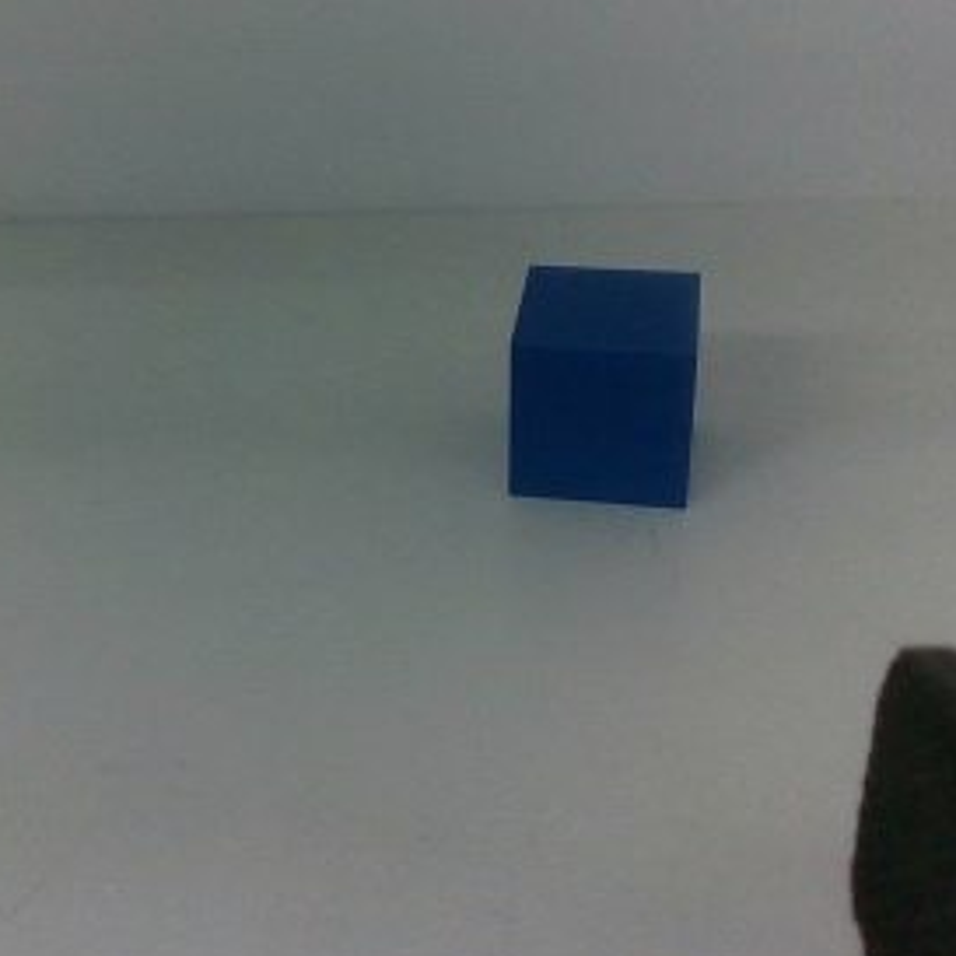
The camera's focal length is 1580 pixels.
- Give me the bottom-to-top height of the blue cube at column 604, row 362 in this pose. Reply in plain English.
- It stands 52 mm high.
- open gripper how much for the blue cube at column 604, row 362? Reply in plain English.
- I'd estimate 49 mm.
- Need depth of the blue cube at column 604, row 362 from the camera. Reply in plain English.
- Roughly 427 mm from the viewpoint.
